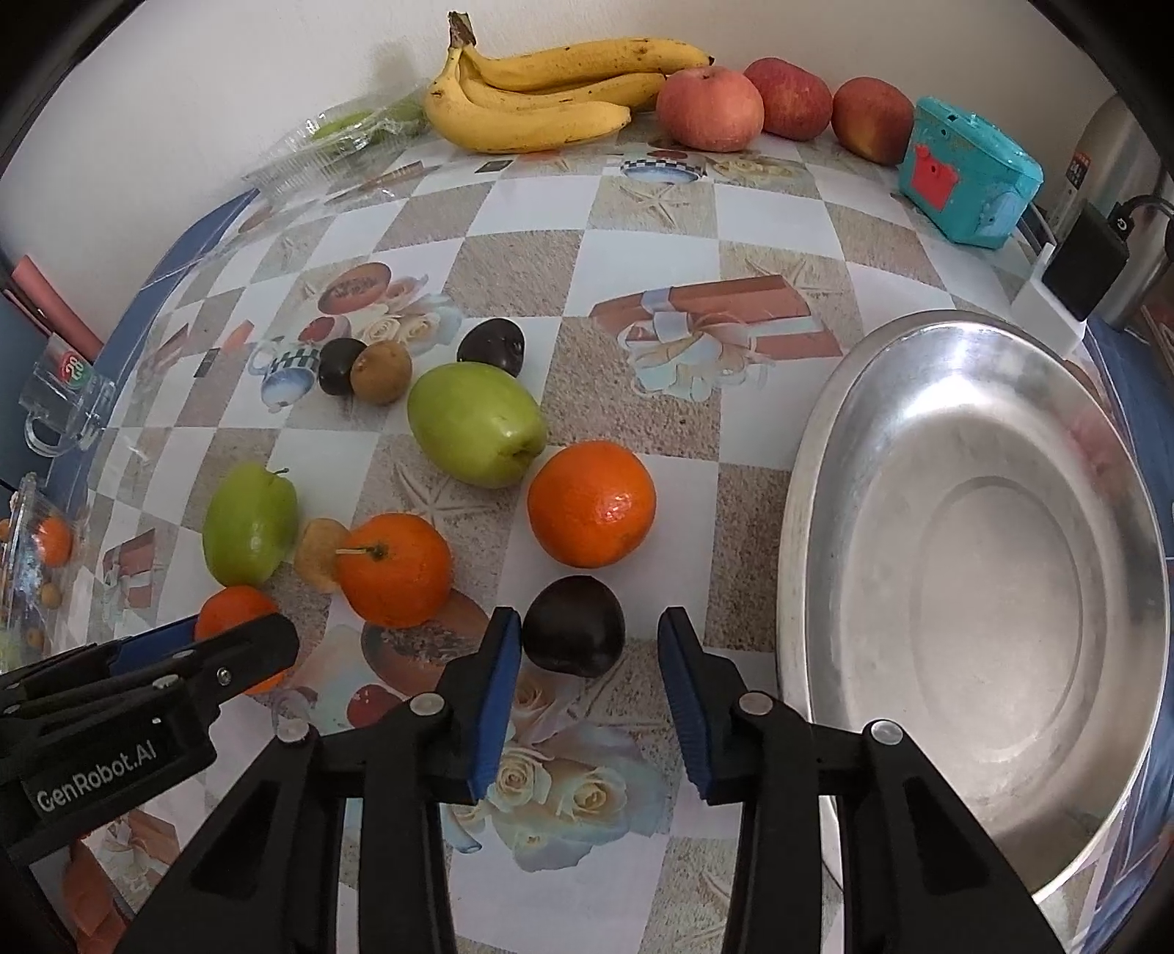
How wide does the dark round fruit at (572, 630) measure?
The dark round fruit at (572, 630) is roughly 27 millimetres across.

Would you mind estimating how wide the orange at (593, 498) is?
A gripper closing on the orange at (593, 498) needs an opening of about 35 millimetres.

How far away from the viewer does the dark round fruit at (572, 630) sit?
Relative to the camera, the dark round fruit at (572, 630) sits at a depth of 114 millimetres.

